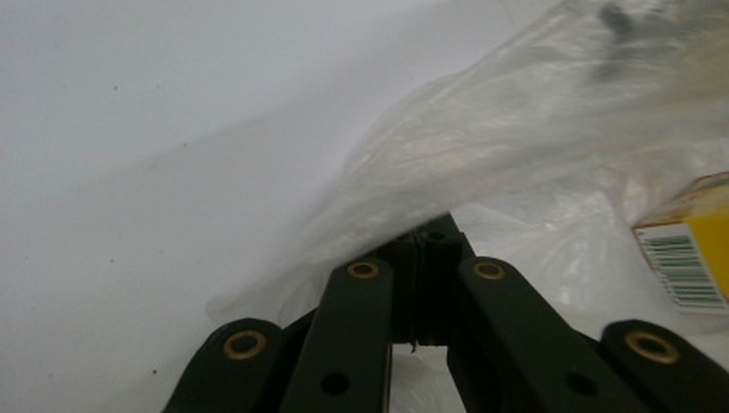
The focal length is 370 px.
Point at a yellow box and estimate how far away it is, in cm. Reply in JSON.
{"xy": [681, 234], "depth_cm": 14.7}
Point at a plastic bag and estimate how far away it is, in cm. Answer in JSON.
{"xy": [557, 133], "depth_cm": 14.9}
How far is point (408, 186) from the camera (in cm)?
11.5
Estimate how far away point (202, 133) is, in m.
0.116
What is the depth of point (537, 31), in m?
0.164
